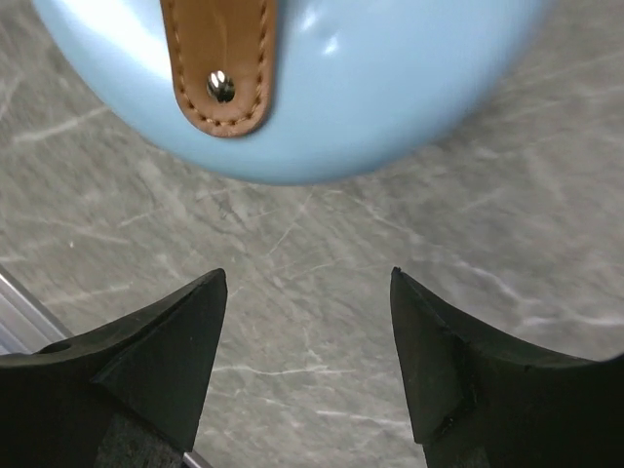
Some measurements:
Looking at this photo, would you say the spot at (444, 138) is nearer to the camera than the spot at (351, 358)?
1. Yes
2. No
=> 1. Yes
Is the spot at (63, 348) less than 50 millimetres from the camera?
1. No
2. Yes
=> 1. No
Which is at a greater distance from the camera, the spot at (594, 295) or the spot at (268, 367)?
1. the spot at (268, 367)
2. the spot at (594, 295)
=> 1. the spot at (268, 367)
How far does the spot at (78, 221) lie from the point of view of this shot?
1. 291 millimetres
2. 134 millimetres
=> 1. 291 millimetres
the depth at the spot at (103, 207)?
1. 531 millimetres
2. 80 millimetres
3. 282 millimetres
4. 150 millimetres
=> 3. 282 millimetres
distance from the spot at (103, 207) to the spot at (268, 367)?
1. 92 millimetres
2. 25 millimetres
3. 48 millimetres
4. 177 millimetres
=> 4. 177 millimetres
